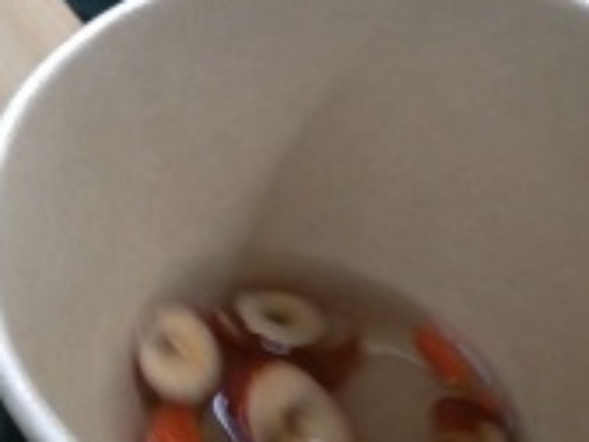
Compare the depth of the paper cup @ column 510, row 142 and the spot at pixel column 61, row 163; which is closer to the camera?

spot at pixel column 61, row 163

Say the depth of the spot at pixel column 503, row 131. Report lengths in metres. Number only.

0.106

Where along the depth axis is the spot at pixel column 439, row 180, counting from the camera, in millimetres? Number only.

122

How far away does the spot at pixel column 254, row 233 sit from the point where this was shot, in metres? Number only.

0.135

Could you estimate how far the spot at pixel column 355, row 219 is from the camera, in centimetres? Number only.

13.5

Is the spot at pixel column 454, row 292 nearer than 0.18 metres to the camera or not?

yes

